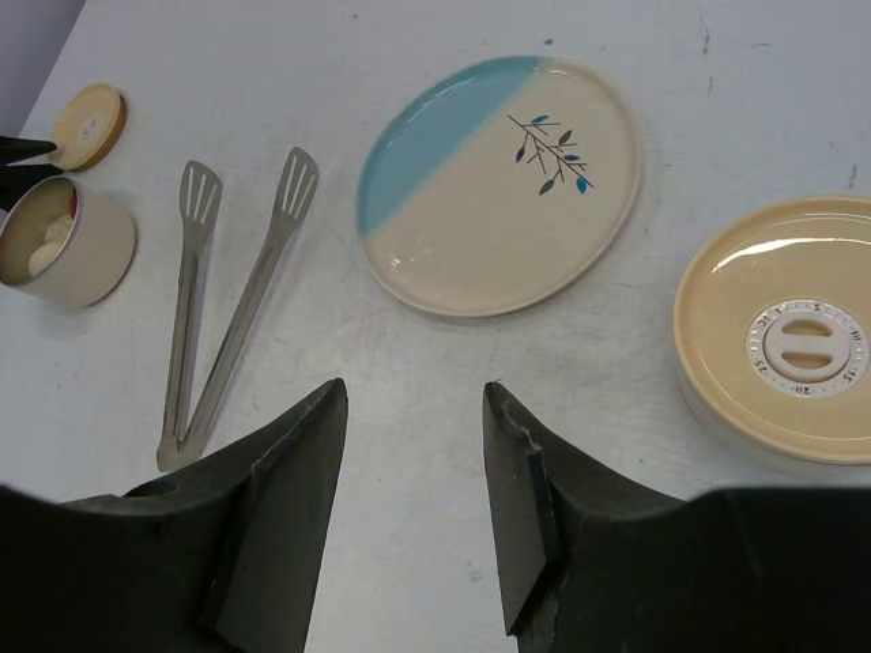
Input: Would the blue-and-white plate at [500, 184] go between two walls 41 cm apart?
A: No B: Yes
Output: B: Yes
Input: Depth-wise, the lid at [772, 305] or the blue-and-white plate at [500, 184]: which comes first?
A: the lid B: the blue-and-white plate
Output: A: the lid
